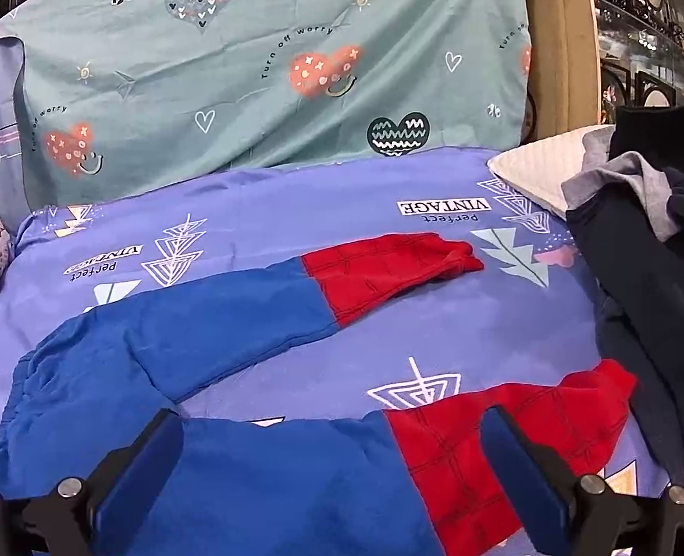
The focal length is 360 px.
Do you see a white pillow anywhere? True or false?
True
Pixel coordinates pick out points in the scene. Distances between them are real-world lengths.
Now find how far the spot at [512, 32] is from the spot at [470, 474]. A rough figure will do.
36 inches
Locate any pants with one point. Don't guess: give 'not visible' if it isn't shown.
[246, 488]
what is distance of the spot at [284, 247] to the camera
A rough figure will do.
21 inches
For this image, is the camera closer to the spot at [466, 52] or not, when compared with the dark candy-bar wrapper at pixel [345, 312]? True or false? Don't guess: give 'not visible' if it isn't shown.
not visible
